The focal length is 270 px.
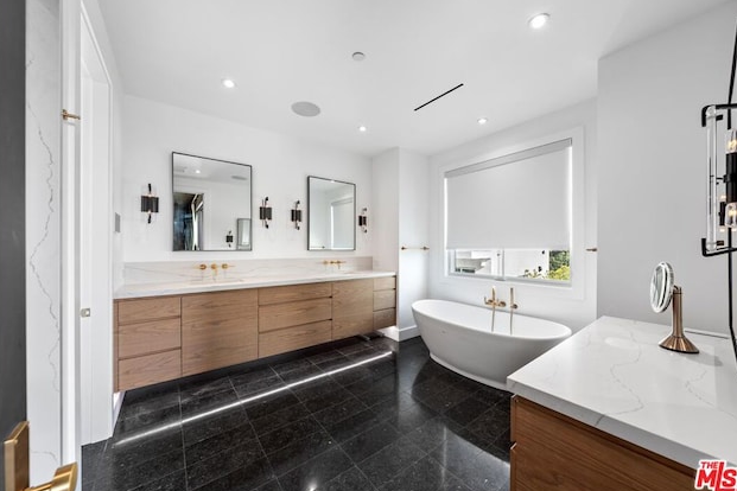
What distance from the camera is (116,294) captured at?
6.35 ft

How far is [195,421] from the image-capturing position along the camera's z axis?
75.0 inches

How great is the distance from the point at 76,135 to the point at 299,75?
155 centimetres

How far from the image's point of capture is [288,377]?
2537mm

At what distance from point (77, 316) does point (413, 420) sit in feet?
6.40

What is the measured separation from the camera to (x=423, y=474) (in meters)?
1.45

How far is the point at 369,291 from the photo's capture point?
3341 mm

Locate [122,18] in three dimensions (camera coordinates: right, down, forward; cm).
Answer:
(-146, -136, 164)

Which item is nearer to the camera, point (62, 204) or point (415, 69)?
point (62, 204)

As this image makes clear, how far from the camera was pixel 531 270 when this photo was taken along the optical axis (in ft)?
9.58

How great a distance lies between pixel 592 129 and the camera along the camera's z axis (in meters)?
2.37

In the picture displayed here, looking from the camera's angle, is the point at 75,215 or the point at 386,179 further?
the point at 386,179

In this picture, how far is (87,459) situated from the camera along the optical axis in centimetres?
158

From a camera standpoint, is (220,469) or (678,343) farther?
(220,469)

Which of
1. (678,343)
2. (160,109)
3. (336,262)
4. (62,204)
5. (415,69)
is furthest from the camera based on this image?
(336,262)

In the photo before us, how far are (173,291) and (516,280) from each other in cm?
333

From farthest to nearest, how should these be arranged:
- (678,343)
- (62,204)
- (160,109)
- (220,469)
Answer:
(160,109) > (220,469) > (678,343) > (62,204)

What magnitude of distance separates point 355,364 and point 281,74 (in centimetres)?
275

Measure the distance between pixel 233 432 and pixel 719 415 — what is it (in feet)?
7.49

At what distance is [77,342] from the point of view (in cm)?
105

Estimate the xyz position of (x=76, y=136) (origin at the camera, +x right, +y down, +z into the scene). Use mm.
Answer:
(-1135, -422, 1067)

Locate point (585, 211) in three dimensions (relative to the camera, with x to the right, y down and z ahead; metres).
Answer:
(1.99, -0.31, 2.41)

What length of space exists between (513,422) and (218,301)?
91.8 inches
